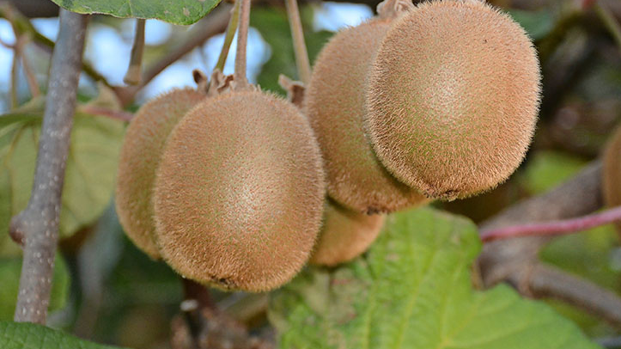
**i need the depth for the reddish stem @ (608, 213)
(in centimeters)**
Approx. 54.0cm

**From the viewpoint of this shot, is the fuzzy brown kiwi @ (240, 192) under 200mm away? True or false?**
False

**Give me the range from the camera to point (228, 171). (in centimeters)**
Approx. 40.2cm

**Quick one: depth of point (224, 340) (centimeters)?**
Approx. 53.7cm

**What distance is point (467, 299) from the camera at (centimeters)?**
Approx. 51.4cm

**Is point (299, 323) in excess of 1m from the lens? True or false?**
False

